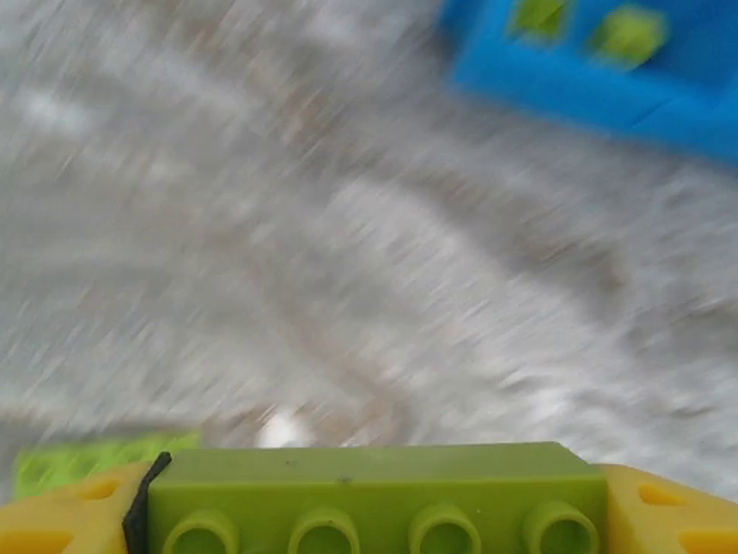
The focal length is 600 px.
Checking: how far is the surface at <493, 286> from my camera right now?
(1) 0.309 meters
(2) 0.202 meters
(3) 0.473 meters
(1) 0.309 meters
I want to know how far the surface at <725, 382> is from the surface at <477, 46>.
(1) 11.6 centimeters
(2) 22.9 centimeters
(2) 22.9 centimeters
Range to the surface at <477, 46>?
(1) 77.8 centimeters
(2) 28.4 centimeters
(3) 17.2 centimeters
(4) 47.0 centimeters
(2) 28.4 centimeters
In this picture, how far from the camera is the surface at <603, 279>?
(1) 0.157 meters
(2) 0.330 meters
(2) 0.330 meters
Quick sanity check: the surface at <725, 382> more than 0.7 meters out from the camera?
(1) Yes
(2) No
(2) No
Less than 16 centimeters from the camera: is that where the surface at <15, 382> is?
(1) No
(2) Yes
(1) No
